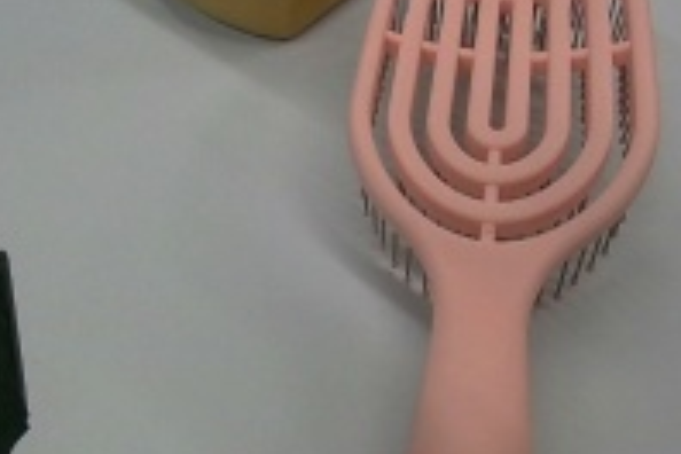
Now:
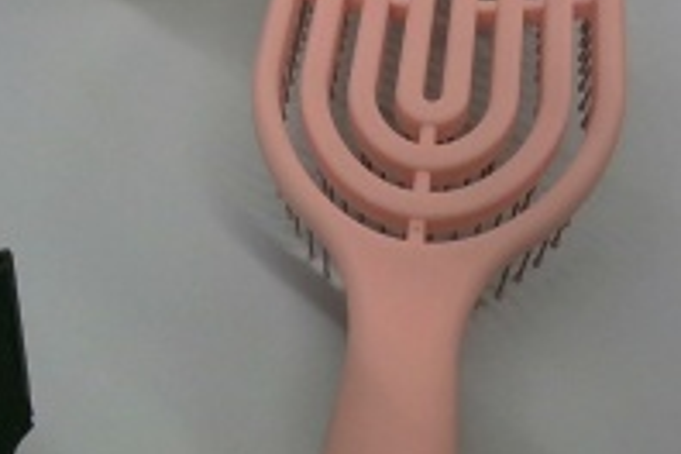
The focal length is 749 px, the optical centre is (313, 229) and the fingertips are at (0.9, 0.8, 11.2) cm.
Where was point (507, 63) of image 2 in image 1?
[558, 101]
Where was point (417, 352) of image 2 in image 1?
[493, 328]
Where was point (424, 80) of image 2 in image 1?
[490, 114]
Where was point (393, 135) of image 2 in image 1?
[466, 157]
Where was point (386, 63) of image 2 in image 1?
[457, 102]
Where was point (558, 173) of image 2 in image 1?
[605, 186]
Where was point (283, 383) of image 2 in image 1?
[374, 371]
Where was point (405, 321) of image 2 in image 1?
[482, 304]
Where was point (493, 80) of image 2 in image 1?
[547, 114]
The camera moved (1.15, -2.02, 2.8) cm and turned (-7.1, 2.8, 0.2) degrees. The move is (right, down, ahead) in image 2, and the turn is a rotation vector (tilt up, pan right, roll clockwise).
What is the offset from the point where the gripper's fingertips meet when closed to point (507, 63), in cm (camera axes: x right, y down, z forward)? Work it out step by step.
In image 1: (558, 101)
Lens distortion: small
Without the rotation = (558, 101) rotated by (7.1, -2.8, -0.2) degrees = (524, 5)
Disparity in y = 5 − 63 = -58 px
Pixels from centre = 5 − 229 = -224 px
Depth = (focal length × move down − pixels from centre × move ahead) / disparity = (749 × (-2.02) − (-224) × 2.8) / (-58) = (-1512.98 − (-627.2)) / (-58) = -885.78 / (-58) = 15.3 cm
Right of the camera = (x − centre x) × depth / focal length = (507 − 313) × 15.3 / 749 = 4.0 cm
Down from the camera = (y − centre y) × depth / focal length = (63 − 229) × 15.3 / 749 = -3.4 cm
From the fingertips = (right, down, depth) − fingertips = (4.0, -3.4, 15.3) − (0.9, 0.8, 11.2) = (3.1, -4.2, 4.1) cm
Between the fingers? no
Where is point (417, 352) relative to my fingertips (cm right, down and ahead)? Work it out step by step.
In image 1: (493, 328)
Lens distortion: small
Without the rotation = (493, 328) rotated by (7.1, -2.8, -0.2) degrees = (453, 234)
Disparity in y = 234 − 352 = -118 px
Pixels from centre = 234 − 229 = 5 px
Depth = (focal length × move down − pixels from centre × move ahead) / disparity = (749 × (-2.02) − 5 × 2.8) / (-118) = (-1512.98 − 14) / (-118) = -1526.98 / (-118) = 12.9 cm
Right of the camera = (x − centre x) × depth / focal length = (417 − 313) × 12.9 / 749 = 1.8 cm
Down from the camera = (y − centre y) × depth / focal length = (352 − 229) × 12.9 / 749 = 2.1 cm
From the fingertips = (right, down, depth) − fingertips = (1.8, 2.1, 12.9) − (0.9, 0.8, 11.2) = (0.9, 1.3, 1.7) cm
Between the fingers? maybe
